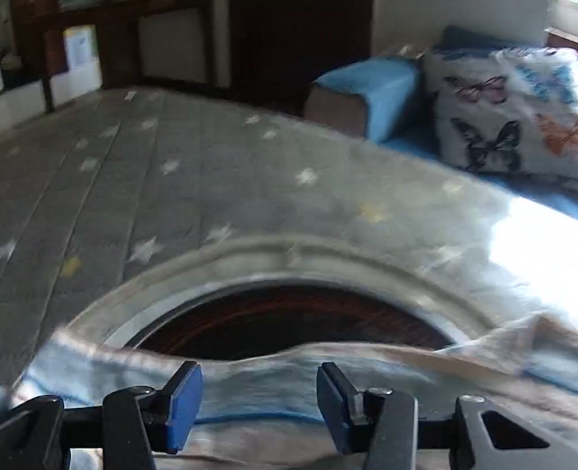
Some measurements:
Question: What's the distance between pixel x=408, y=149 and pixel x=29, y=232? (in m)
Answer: approximately 1.10 meters

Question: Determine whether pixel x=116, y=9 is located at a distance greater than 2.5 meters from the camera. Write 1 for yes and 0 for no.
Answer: 0

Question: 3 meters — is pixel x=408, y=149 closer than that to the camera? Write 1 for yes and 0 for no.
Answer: 1

